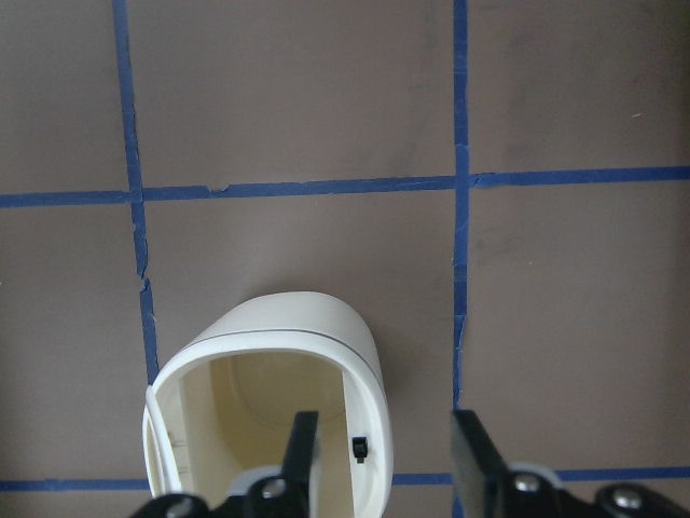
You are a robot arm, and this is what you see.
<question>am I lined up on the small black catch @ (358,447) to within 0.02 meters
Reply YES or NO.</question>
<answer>NO</answer>
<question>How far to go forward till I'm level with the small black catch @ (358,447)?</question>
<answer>roughly 97 millimeters</answer>
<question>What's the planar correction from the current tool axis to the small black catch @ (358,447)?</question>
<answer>left 7 millimeters, down 49 millimeters</answer>
